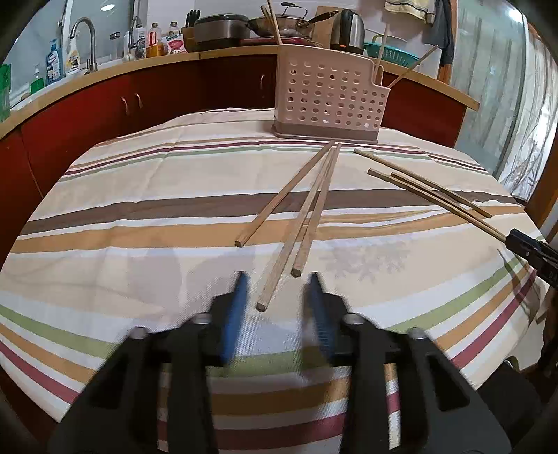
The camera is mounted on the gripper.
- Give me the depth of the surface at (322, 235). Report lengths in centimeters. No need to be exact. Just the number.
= 16
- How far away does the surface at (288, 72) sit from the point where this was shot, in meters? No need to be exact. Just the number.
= 0.24
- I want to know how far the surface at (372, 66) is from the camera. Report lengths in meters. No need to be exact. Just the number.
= 0.23
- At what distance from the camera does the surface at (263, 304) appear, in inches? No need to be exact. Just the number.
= 5
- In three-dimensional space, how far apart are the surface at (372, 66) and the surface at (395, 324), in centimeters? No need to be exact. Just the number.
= 32
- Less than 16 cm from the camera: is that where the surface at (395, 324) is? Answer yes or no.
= Yes
